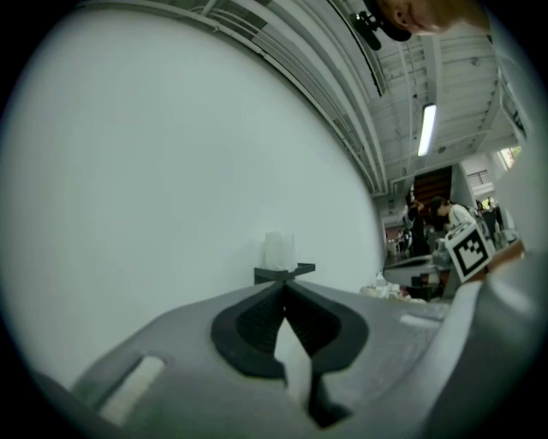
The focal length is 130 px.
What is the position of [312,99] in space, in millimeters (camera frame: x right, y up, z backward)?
(355, 1180, -994)

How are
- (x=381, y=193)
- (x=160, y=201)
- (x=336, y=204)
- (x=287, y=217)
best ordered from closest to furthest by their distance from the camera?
(x=160, y=201) → (x=287, y=217) → (x=336, y=204) → (x=381, y=193)

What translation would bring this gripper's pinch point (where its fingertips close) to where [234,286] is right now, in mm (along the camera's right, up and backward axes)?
(-124, -131, -206)

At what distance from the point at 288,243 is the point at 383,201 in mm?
5847

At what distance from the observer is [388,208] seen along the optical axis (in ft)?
15.611

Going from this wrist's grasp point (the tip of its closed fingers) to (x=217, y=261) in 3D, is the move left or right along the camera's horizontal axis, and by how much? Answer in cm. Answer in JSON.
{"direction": "left", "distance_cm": 15.7}

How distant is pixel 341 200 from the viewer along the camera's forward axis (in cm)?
107.4

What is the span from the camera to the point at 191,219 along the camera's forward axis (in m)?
0.267

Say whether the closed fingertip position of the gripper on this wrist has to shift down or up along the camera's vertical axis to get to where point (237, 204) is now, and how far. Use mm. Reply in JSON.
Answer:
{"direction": "up", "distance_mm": 94}

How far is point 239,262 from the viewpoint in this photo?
341 mm

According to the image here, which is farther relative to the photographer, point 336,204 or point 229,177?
point 336,204

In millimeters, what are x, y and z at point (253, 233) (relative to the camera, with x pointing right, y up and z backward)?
(-74, -46, -390)

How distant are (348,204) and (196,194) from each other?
1314 mm

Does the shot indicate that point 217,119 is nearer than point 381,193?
Yes

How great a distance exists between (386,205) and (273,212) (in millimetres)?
6216

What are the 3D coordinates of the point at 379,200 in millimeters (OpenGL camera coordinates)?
(4060, 725, -4322)

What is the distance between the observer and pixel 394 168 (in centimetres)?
266.9

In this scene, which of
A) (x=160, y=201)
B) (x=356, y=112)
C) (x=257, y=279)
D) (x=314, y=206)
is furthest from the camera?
(x=356, y=112)

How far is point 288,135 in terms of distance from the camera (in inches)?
25.68

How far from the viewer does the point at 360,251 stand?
51.01 inches

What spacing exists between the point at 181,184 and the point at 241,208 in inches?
6.76

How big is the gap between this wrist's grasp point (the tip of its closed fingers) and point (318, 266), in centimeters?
59.0

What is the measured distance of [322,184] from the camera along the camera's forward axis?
0.836 meters

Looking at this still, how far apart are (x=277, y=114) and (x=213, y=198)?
2.138ft

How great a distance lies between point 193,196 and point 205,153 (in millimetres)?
128

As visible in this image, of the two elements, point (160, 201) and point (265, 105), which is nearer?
point (160, 201)

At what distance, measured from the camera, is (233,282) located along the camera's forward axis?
31.7 centimetres
